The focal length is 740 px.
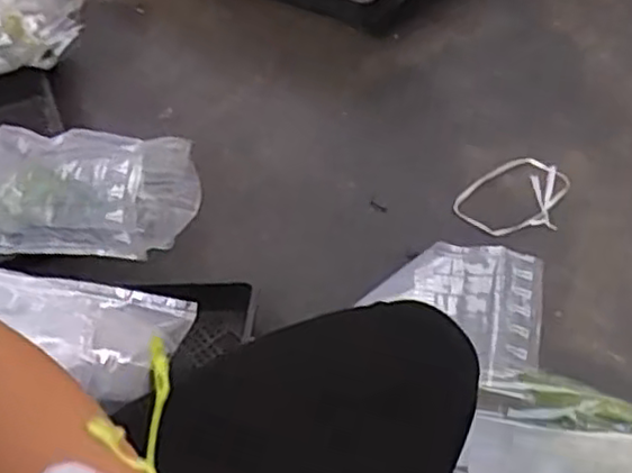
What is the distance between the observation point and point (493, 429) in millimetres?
755

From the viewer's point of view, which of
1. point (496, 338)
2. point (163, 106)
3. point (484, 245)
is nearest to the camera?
point (496, 338)

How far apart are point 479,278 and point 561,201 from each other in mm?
192

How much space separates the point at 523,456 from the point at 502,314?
0.668ft

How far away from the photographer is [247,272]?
41.28 inches

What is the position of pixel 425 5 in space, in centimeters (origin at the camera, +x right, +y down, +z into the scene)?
(20.0, -42.3, 131.1)

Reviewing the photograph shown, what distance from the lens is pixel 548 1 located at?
1287 mm

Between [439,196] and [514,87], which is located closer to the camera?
[439,196]

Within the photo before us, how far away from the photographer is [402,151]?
108.7cm

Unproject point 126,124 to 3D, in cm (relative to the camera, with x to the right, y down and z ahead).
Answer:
(-30.6, -18.6, 125.2)

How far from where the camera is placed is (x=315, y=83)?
1260 millimetres

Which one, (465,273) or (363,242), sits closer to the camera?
(465,273)

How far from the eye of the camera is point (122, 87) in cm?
131.4

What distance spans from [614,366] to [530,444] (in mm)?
180

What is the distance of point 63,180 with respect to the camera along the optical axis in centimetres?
98.5

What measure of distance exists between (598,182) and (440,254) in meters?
0.277

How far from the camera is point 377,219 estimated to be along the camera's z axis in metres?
1.051

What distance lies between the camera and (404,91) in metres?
1.225

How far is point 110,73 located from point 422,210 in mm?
636

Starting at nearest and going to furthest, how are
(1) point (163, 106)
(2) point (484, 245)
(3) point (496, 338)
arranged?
1. (3) point (496, 338)
2. (2) point (484, 245)
3. (1) point (163, 106)

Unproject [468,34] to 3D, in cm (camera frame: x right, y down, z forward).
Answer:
(27.9, -37.1, 131.1)

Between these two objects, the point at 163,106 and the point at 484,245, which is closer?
the point at 484,245

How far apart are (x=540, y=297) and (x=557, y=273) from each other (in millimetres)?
44
